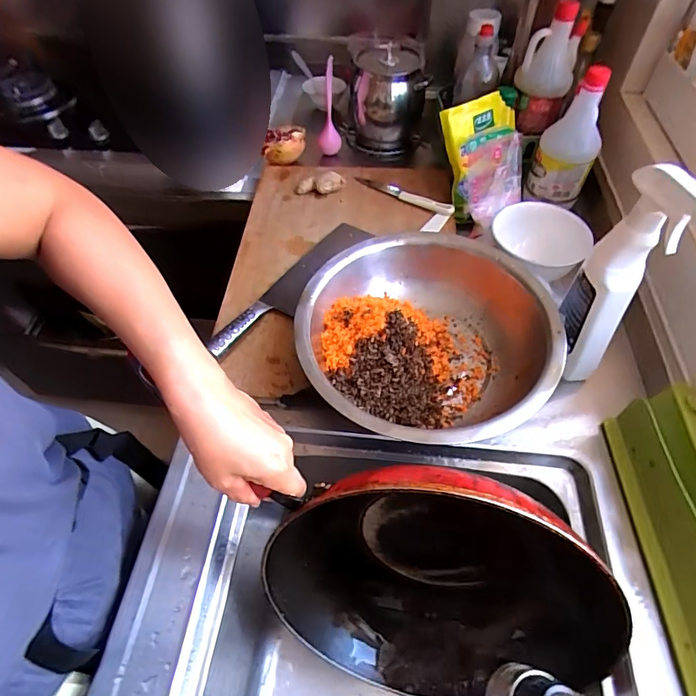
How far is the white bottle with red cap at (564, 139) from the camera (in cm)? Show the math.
Edge pixels: (607, 66), (541, 201)
Actual size across the view ≈ 23.7 cm
Size in pixels = √((607 − 541)² + (201 − 66)²) = 150 px
Focal length ≈ 450 px
Depth = focal length × actual size ÷ size in pixels = 450 × 23.7 ÷ 150 = 71.1 cm
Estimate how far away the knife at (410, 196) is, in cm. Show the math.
Edge pixels: (356, 179), (453, 212)
Actual size across the view ≈ 18.0 cm
Size in pixels = √((453 − 356)² + (212 − 179)²) = 102 px
Depth = focal length × actual size ÷ size in pixels = 450 × 18.0 ÷ 102 = 79.4 cm
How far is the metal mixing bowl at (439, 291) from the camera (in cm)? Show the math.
Edge pixels: (294, 344), (567, 344)
Actual size across the view ≈ 33.6 cm
Size in pixels = 567 − 294 = 273 px
Depth = focal length × actual size ÷ size in pixels = 450 × 33.6 ÷ 273 = 55.4 cm
